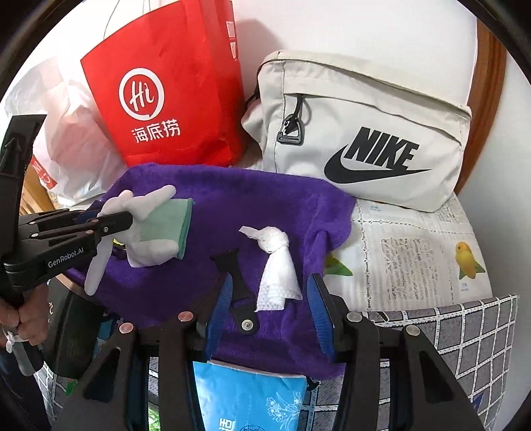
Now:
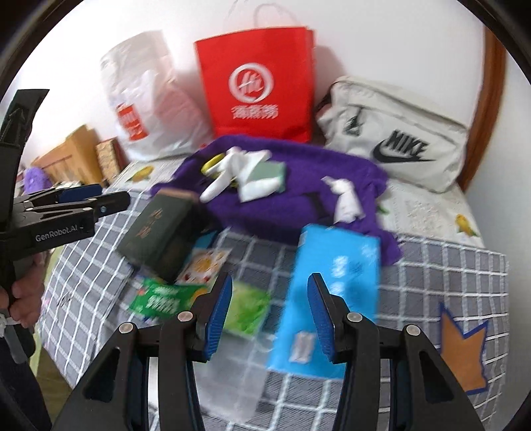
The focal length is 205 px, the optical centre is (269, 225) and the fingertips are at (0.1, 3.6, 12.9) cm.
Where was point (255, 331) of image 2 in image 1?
out of view
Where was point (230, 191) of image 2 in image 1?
[121, 258]
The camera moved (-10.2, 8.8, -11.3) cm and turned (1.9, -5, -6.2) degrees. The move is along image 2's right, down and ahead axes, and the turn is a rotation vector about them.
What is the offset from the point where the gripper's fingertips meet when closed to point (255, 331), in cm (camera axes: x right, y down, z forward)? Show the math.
Same point in image 1: out of view, so can't triangulate
Depth by eye ≈ 18.4 cm
Right of the camera ≈ -1.4 cm
Down from the camera ≈ 10.5 cm
Offset = (right, down, depth) - fingertips = (-1.4, 10.5, 18.4) - (0.1, 3.6, 12.9) = (-1.5, 6.9, 5.5) cm
Would closing now pinch that exact spot? no
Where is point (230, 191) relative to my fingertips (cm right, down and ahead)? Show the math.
Same point in image 1: (121, 258)
Lens distortion: too large to triangulate
Depth by eye ≈ 34.6 cm
Right of the camera ≈ -6.8 cm
Down from the camera ≈ -5.9 cm
Offset = (right, down, depth) - fingertips = (-6.8, -5.9, 34.6) - (0.1, 3.6, 12.9) = (-6.9, -9.5, 21.7) cm
Would closing now pinch that exact spot? no
